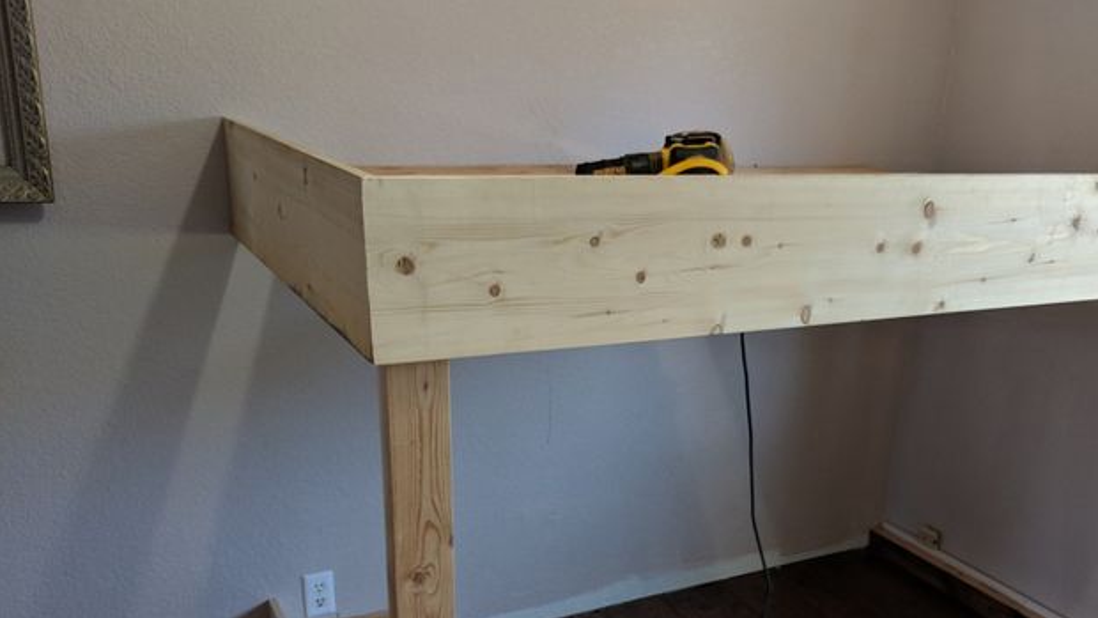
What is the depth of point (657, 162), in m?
1.714
